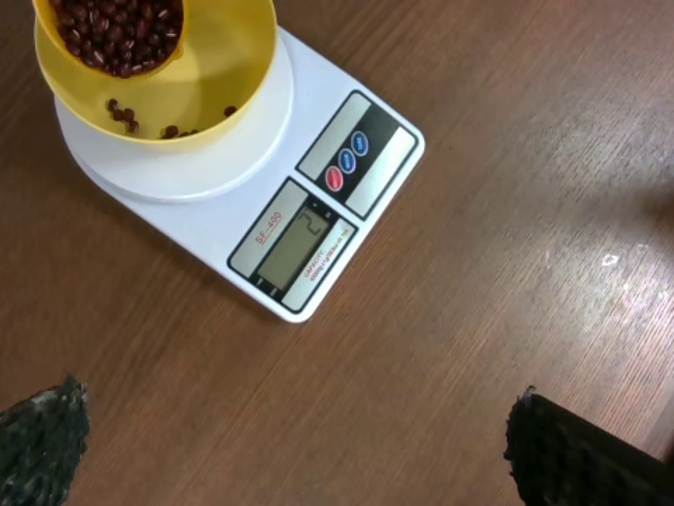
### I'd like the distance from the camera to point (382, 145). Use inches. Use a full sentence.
In camera coordinates, point (382, 145) has a depth of 11.8 inches.

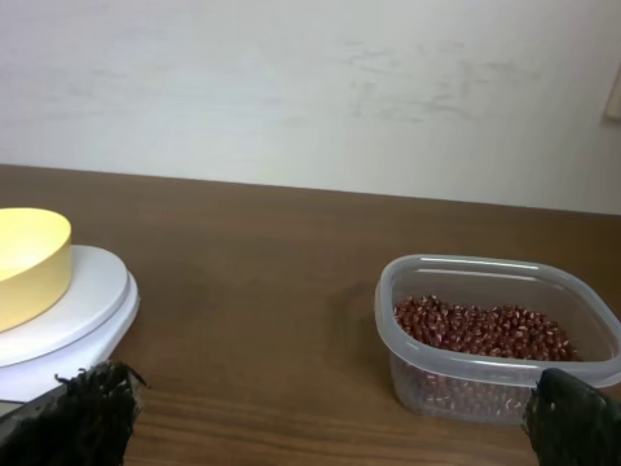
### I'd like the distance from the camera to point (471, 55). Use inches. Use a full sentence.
In camera coordinates, point (471, 55) has a depth of 20.5 inches.

